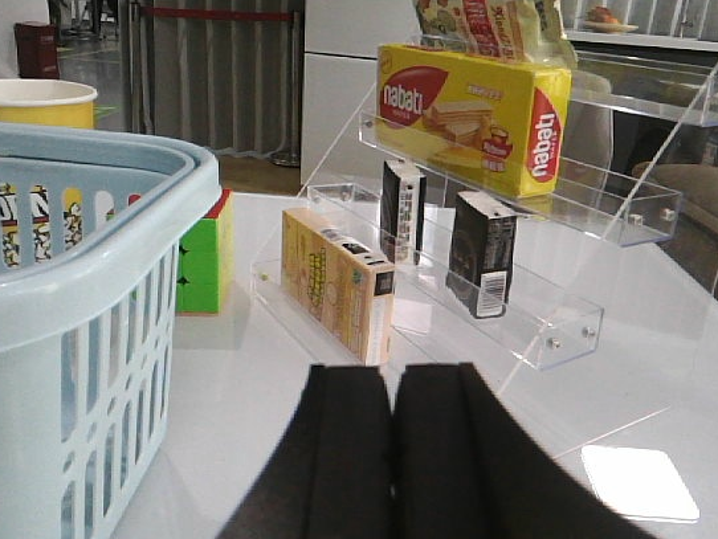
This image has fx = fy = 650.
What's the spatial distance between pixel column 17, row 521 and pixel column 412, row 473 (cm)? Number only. 22.1
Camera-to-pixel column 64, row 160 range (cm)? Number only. 38.5
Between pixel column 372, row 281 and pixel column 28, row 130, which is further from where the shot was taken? pixel column 372, row 281
